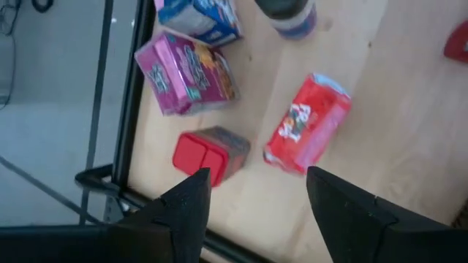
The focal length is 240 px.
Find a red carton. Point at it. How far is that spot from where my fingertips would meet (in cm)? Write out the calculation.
Where the fingertips would meet: pixel (257, 175), depth: about 11.0 cm
Red carton: pixel (307, 133), depth: about 16.3 cm
Forward = object depth - fingertip depth = 16.3 - 11.0 = 5.3 cm
Right of the fingertips: about 3.9 cm
Down from the fingertips: about -2.0 cm
Total distance = sqrt(forward^2 + right^2 + down^2) = sqrt(5.3^2 + 3.9^2 + (-2.0)^2) = 6.9 cm
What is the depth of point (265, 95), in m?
0.297
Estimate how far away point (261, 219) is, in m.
0.316
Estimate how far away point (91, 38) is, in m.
1.576
